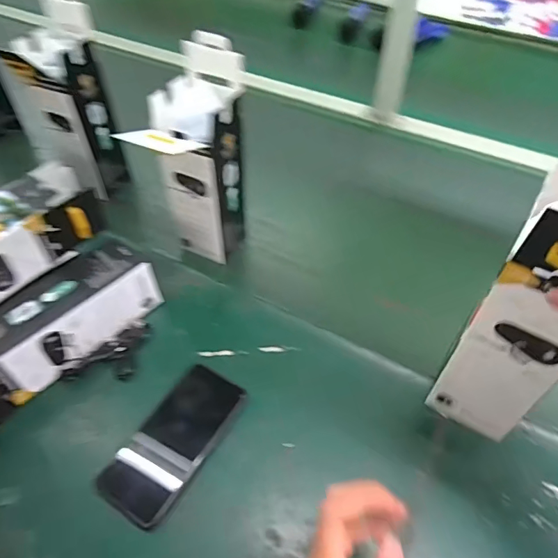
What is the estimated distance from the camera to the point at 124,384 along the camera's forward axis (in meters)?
0.521

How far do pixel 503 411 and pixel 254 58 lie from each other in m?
1.204

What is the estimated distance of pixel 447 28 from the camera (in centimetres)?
119.9

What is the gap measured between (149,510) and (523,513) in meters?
0.363

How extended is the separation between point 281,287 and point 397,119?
457 mm

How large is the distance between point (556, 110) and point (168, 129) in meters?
1.182

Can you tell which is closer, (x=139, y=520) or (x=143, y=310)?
(x=139, y=520)

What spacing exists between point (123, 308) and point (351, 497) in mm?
359

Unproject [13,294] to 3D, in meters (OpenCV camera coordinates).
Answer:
(-0.304, 0.018, 0.516)

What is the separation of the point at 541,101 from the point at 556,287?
3.956 ft

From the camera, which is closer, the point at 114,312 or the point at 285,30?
the point at 114,312

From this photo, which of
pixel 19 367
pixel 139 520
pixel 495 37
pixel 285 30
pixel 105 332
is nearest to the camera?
pixel 139 520

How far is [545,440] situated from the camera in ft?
1.581

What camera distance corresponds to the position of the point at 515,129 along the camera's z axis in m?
1.328

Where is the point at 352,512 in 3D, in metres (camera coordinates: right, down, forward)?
(0.051, 0.163, 0.315)

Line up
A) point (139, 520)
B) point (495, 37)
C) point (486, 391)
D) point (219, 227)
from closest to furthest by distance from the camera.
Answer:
point (486, 391)
point (139, 520)
point (219, 227)
point (495, 37)

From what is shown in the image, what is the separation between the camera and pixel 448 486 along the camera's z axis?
45.4 cm

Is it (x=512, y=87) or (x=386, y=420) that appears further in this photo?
(x=512, y=87)

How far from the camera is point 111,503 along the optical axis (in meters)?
0.434

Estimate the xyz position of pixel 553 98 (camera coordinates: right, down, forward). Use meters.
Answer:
(0.749, -0.493, 1.229)

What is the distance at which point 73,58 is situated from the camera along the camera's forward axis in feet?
2.018

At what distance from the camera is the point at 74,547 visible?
0.413 meters

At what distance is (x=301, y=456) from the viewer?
467 millimetres
